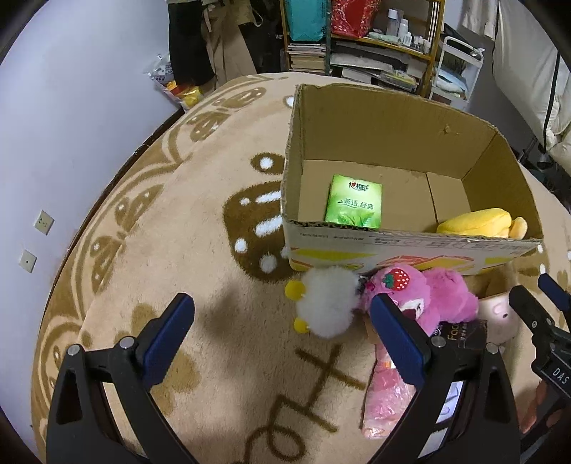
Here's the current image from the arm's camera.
the cardboard box at (392, 142) camera distance = 212 mm
